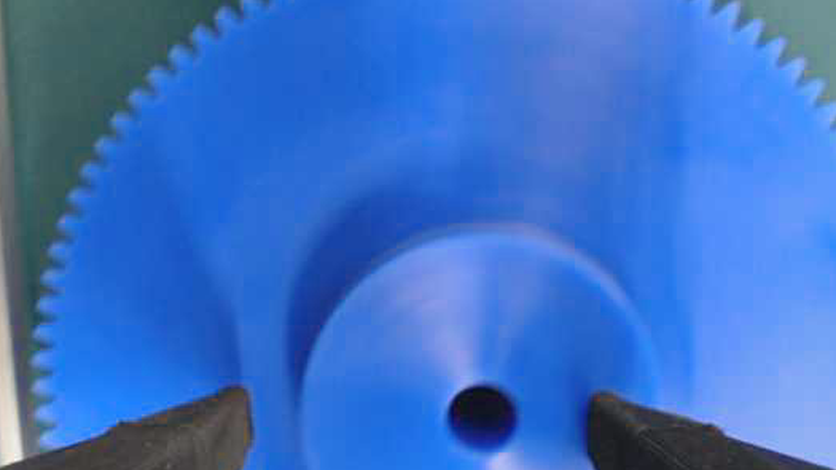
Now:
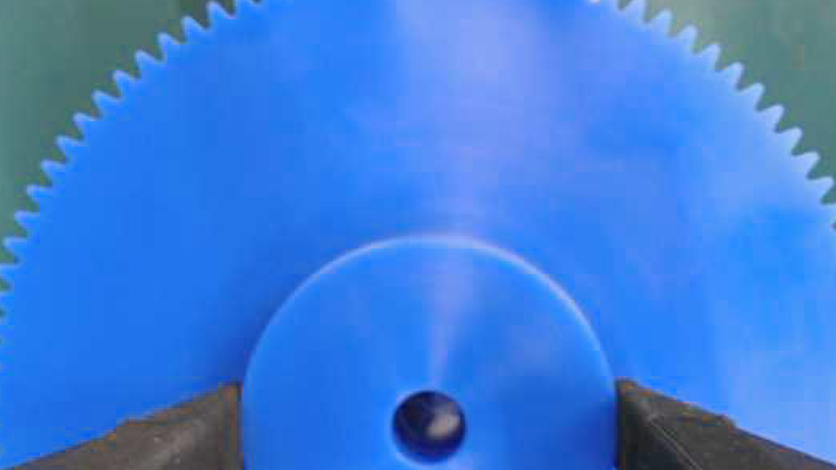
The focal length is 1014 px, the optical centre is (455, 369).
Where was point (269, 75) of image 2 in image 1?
out of view
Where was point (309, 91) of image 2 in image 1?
out of view
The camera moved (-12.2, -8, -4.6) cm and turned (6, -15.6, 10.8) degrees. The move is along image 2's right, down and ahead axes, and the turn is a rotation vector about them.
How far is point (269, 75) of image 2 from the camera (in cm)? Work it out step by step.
Same point in image 1: out of view, so can't triangulate
Depth by eye ≈ 16.3 cm
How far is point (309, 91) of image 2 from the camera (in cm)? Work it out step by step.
Same point in image 1: out of view, so can't triangulate
Depth by eye ≈ 16.4 cm
